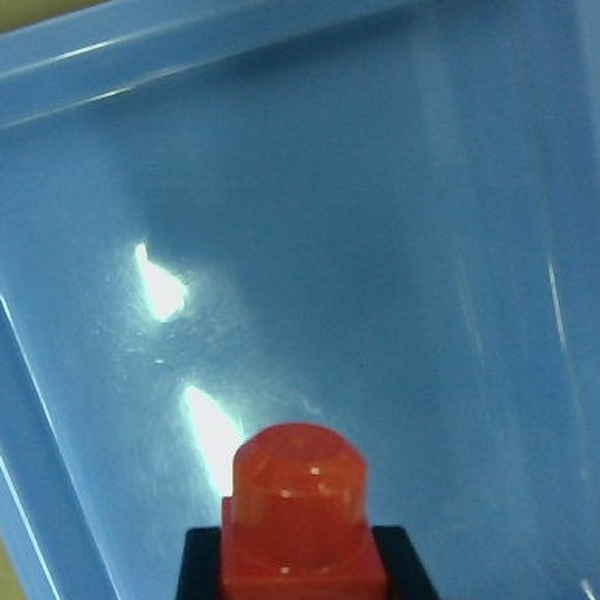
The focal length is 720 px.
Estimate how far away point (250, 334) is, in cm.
29.2
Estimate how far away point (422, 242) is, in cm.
28.5
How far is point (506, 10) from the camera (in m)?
0.263
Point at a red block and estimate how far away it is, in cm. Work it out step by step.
Pixel: (298, 551)
Edges: (219, 552), (379, 552)
Size in the image = 379 − 219 = 160 px
Physical size ≈ 3.0 cm
Depth = focal length × physical size ÷ size in the image = 720 × 3.0 ÷ 160 = 13.5 cm
